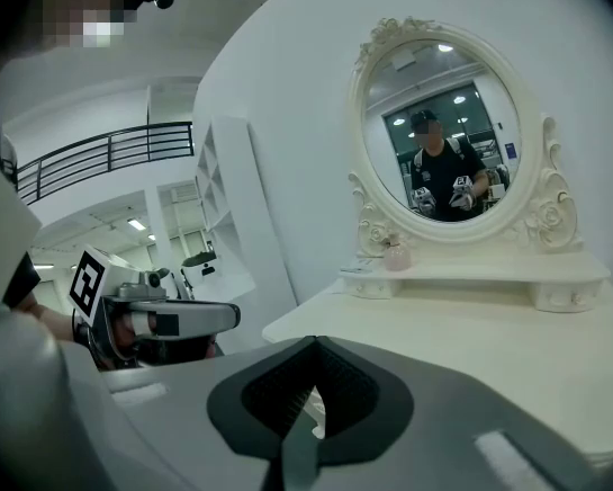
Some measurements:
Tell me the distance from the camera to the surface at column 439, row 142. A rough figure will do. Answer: Around 37 cm.
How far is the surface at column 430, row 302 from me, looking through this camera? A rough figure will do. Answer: Around 37 cm.
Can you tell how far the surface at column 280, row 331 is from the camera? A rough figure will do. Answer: Around 47 cm.
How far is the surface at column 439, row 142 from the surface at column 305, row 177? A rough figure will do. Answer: Around 57 cm.
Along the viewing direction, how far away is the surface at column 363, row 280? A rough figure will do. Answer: Around 50 cm.
